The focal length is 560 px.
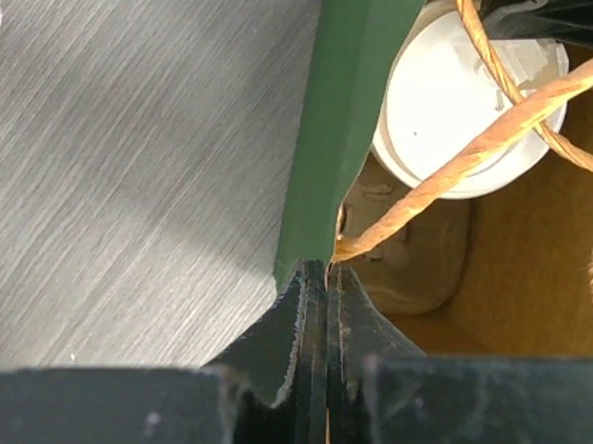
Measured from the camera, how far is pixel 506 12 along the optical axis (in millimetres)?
180

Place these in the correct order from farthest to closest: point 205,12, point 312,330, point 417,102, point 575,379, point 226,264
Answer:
point 226,264, point 205,12, point 417,102, point 312,330, point 575,379

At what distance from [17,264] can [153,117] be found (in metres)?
0.12

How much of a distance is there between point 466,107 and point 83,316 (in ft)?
0.90

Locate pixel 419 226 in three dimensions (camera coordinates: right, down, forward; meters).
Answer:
(0.082, 0.003, 0.368)

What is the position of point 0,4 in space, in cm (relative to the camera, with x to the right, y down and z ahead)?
(-17.0, -12.5, 32.8)

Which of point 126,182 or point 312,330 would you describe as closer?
point 312,330

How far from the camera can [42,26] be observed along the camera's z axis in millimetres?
334

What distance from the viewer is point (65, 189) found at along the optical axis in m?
0.35

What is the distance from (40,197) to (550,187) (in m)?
0.29

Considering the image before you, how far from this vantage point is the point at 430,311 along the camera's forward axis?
34.7cm

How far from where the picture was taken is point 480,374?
0.03 m

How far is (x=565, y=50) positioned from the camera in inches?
9.59

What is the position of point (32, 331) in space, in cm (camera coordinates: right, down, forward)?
(-16.7, 7.0, 37.0)

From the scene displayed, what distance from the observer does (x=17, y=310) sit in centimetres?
36.6

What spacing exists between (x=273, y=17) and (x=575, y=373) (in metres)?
0.35

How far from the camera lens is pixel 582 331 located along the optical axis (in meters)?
0.23

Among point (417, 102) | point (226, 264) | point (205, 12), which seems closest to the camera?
point (417, 102)

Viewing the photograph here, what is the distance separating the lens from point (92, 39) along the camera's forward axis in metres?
0.34

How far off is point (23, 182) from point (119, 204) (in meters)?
0.06

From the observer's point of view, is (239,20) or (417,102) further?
(239,20)

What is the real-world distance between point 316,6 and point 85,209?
19.5cm
